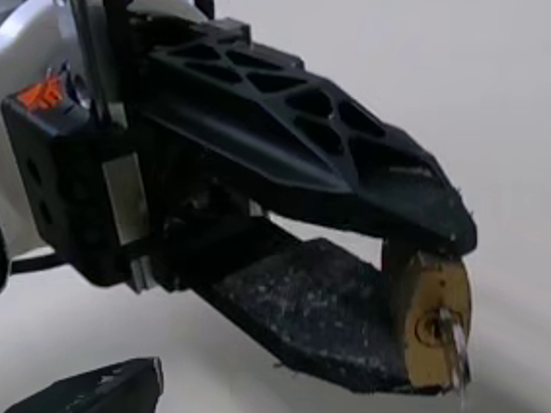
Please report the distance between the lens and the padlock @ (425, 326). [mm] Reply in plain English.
The padlock @ (425, 326) appears at a camera distance of 122 mm.
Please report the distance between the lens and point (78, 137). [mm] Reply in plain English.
Point (78, 137) appears at a camera distance of 152 mm.
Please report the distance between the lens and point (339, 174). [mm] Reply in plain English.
Point (339, 174) appears at a camera distance of 121 mm.
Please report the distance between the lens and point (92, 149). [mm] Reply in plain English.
Point (92, 149) appears at a camera distance of 153 mm.
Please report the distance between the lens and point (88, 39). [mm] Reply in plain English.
Point (88, 39) appears at a camera distance of 147 mm.
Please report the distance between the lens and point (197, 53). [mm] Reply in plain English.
Point (197, 53) appears at a camera distance of 158 mm.
